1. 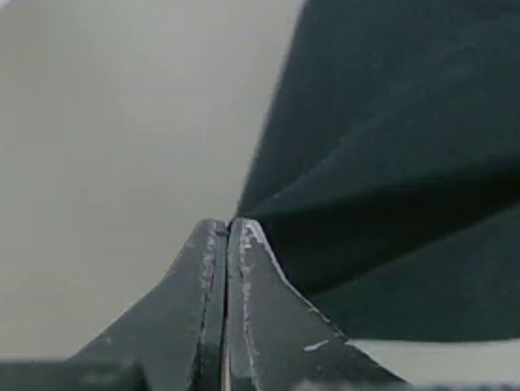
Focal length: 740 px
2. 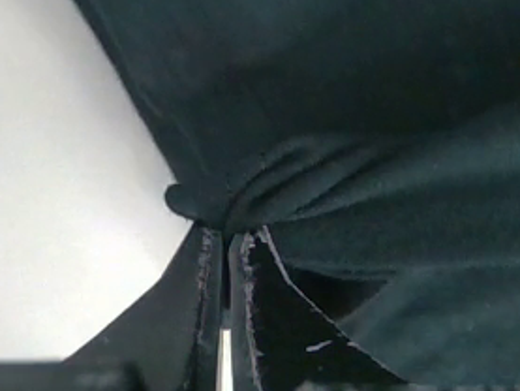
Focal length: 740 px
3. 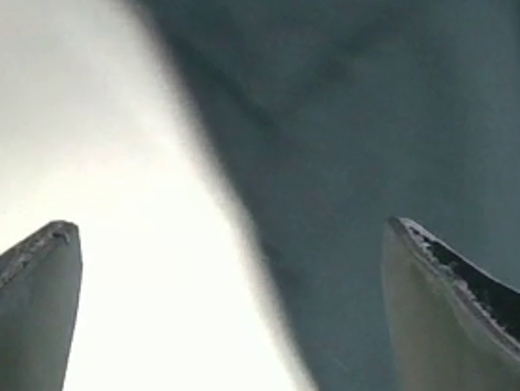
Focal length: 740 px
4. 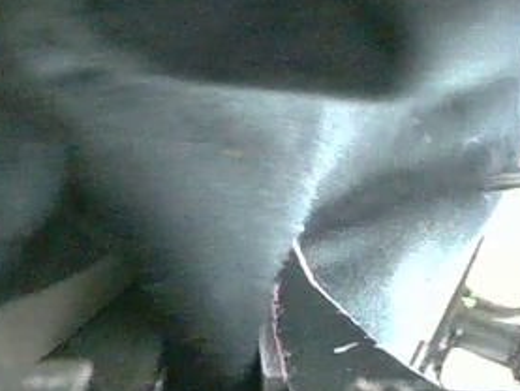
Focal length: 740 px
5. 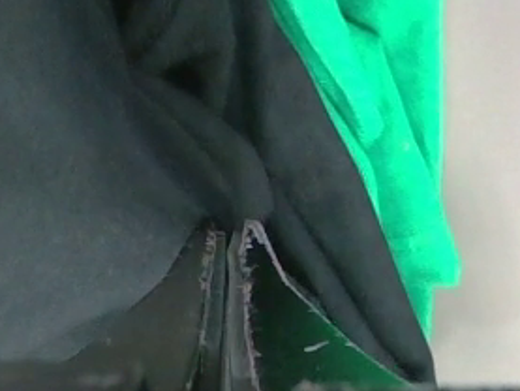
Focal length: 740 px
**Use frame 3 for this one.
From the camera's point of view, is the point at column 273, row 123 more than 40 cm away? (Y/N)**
N

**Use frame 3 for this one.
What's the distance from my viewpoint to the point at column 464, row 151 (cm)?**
roughly 23.7 cm

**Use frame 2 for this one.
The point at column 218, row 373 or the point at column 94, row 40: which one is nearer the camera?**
the point at column 218, row 373

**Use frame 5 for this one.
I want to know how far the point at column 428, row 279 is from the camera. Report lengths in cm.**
roughly 21.3 cm

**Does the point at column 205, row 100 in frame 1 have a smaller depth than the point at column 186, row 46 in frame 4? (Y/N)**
N

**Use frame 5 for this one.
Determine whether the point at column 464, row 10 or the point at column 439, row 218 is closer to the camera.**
the point at column 464, row 10

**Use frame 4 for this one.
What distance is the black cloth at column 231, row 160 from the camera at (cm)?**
roughly 10.0 cm

